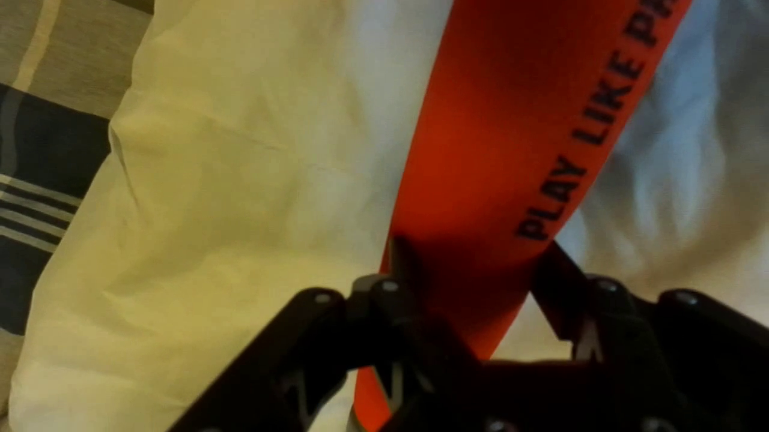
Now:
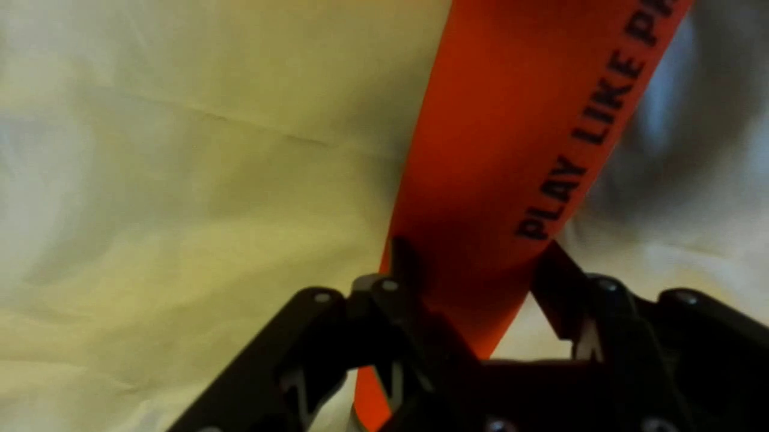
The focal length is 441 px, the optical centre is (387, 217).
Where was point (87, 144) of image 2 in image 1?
[199, 175]
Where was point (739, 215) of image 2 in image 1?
[749, 302]
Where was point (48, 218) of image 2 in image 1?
[144, 236]
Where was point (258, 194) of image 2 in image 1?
[346, 237]
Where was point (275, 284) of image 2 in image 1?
hidden
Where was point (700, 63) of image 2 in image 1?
[725, 181]
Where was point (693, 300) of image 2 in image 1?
on the gripper
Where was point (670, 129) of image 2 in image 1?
[700, 228]
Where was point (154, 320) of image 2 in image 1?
[221, 342]
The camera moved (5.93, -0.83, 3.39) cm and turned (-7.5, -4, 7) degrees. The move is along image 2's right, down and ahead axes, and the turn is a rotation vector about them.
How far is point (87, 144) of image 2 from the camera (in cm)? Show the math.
Same point in image 1: (199, 175)
Lens distortion: small
Corrected for the turn = (199, 175) rotated by (7.5, 4, -7) degrees = (224, 139)
Parallax in x = 224 - 87 = 137 px
Pixels from centre = 224 - 387 = -163 px
Depth = (focal length * move right - pixels from centre * move ahead) / parallax = (441 * 5.93 - (-163) * 3.39) / 137 = (2615.13 - (-552.57)) / 137 = 3167.7 / 137 = 23.1 cm
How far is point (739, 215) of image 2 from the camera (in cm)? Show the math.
Same point in image 1: (749, 302)
Lens distortion: small
Corrected for the turn = (749, 302) rotated by (7.5, 4, -7) degrees = (804, 198)
Parallax in x = 804 - 739 = 65 px
Pixels from centre = 804 - 387 = 417 px
Depth = (focal length * move right - pixels from centre * move ahead) / parallax = (441 * 5.93 - 417 * 3.39) / 65 = (2615.13 - 1413.63) / 65 = 1201.5 / 65 = 18.5 cm
